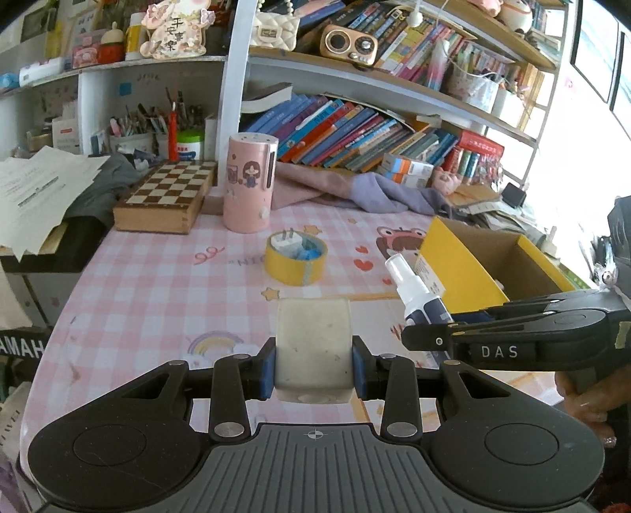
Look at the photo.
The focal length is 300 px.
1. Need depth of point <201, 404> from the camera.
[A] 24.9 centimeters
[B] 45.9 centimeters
A
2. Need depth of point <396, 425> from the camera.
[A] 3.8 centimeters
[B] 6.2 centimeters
B
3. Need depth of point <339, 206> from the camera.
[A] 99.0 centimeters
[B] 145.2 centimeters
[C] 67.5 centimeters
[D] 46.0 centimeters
C
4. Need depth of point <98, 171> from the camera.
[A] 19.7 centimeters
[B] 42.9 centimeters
B
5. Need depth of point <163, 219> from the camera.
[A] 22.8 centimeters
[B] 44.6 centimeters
B
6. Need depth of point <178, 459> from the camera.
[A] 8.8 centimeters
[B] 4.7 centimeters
B
